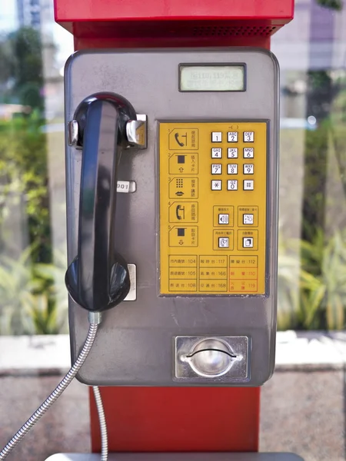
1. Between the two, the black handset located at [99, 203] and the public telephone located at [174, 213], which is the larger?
The public telephone
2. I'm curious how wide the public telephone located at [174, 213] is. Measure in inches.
8.4 inches
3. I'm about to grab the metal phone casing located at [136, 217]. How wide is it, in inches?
8.5 inches
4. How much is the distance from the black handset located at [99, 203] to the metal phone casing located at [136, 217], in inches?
2.0 inches
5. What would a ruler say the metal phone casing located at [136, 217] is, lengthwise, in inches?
13.6 inches
